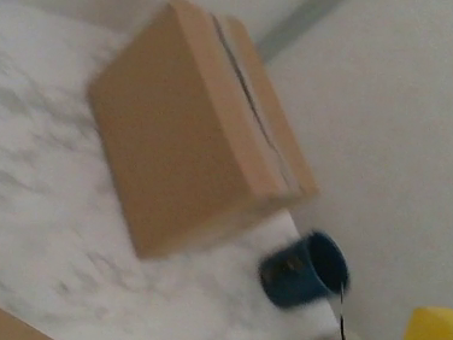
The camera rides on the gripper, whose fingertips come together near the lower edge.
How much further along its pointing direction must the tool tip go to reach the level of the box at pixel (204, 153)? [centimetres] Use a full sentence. Only counting the approach direction, the box at pixel (204, 153) is forward of the fingertip plane by 34 cm.
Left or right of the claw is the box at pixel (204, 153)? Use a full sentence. To line up with the box at pixel (204, 153), the gripper must shift right.
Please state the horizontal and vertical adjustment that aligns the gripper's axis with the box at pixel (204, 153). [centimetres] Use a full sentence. In the end effector's frame, pointing the fingers straight at the box at pixel (204, 153) calls for a shift of 3 cm right and 13 cm down.
